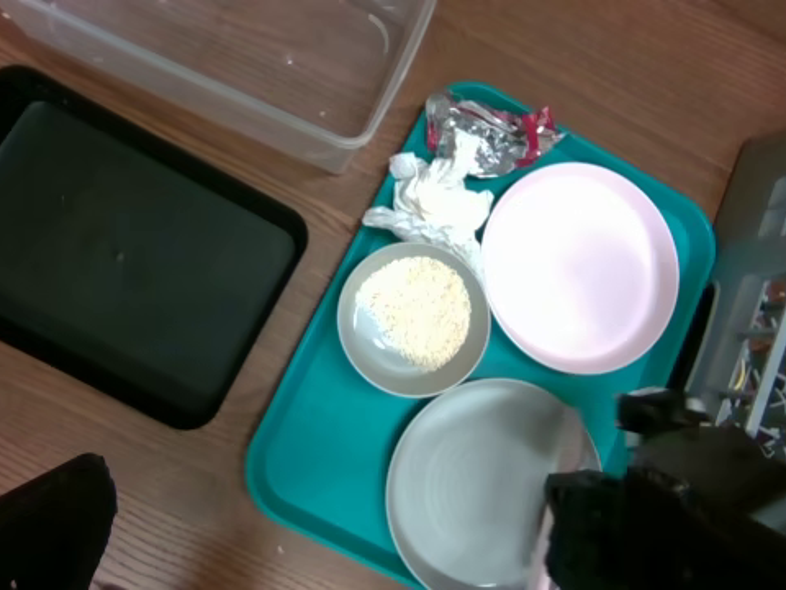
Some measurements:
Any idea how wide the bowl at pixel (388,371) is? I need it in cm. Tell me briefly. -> Close to 12.3 centimetres.
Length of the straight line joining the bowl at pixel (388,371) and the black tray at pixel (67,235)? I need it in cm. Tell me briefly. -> About 28.1 centimetres.
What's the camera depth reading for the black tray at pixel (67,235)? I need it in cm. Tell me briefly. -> Close to 42.6 centimetres.
